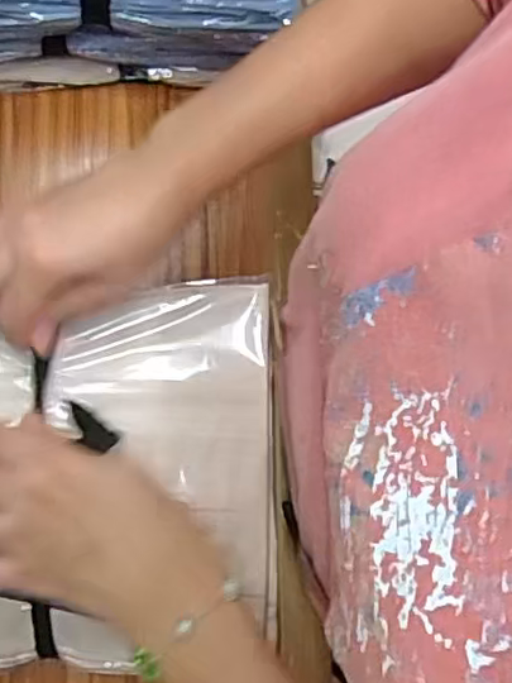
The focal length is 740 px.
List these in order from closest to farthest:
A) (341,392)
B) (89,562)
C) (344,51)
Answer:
(341,392)
(89,562)
(344,51)

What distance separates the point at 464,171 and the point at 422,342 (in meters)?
0.053

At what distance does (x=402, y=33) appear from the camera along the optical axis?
35.9cm

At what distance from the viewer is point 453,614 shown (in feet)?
0.692

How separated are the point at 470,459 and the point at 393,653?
0.059m

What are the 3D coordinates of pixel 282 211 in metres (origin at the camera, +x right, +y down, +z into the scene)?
(0.018, -0.094, 0.540)

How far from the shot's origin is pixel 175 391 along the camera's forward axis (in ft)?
1.301

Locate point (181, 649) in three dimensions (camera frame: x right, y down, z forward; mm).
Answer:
(-32, 128, 316)

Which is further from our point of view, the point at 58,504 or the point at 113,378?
the point at 113,378

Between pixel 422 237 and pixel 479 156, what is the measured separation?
0.028 meters

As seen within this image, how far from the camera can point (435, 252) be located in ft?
0.756

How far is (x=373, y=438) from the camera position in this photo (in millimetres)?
253

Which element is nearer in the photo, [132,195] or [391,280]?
[391,280]

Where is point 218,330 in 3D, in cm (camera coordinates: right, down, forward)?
(-2.2, -0.6, 41.3)

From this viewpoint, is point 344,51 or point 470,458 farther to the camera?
point 344,51

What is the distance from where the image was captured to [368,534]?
243mm

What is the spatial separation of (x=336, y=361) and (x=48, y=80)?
361 mm

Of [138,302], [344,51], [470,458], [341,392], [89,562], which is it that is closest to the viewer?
[470,458]

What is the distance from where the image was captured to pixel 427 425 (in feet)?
0.779

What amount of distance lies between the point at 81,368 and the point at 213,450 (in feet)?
0.274

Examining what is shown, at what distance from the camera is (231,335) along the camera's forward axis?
0.412m

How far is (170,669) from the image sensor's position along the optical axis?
12.42 inches
